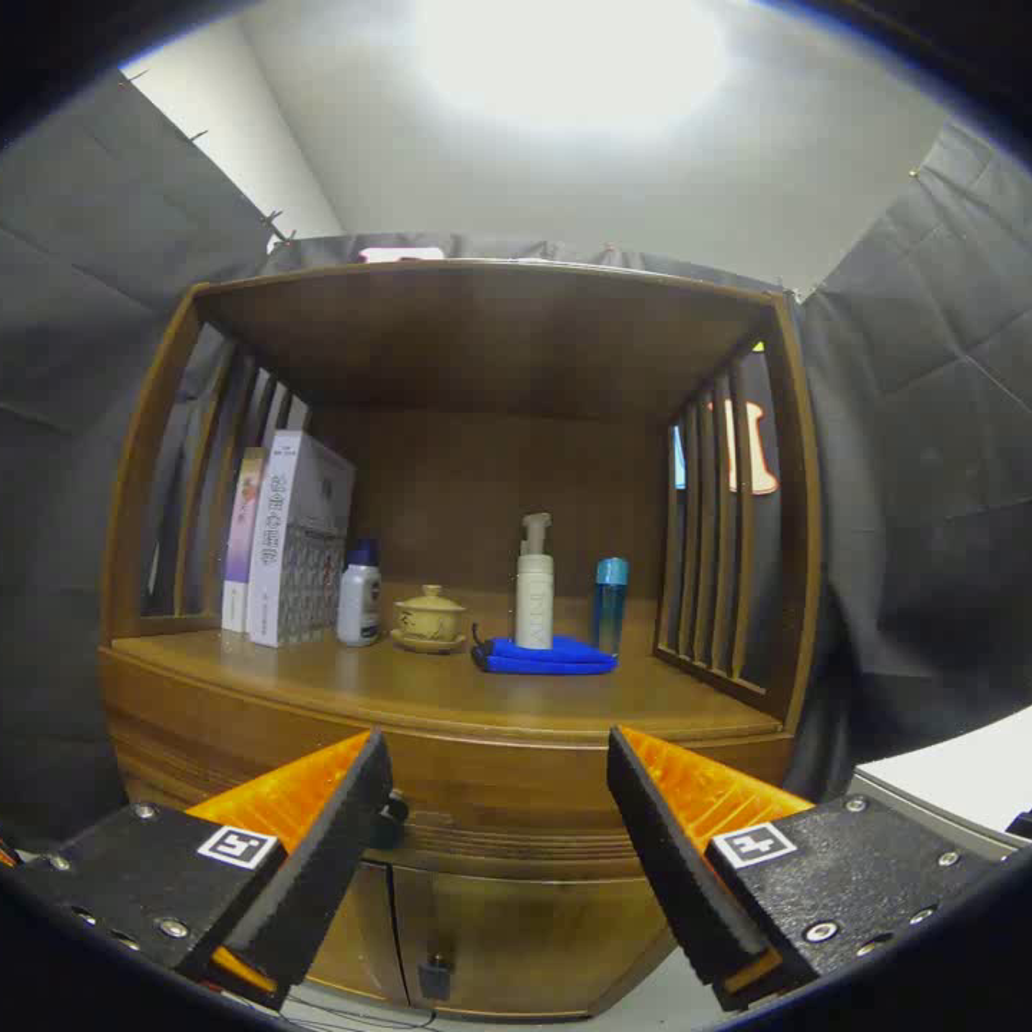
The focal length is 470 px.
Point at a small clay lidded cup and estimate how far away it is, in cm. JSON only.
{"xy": [432, 615], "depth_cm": 51.1}
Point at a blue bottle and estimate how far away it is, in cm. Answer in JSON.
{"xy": [609, 601], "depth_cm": 53.3}
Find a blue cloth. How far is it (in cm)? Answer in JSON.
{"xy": [548, 657], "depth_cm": 45.8}
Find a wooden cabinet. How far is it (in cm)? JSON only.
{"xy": [456, 803], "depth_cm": 25.8}
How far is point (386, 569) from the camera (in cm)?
64.8
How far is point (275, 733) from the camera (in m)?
0.270
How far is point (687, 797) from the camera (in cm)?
9.2
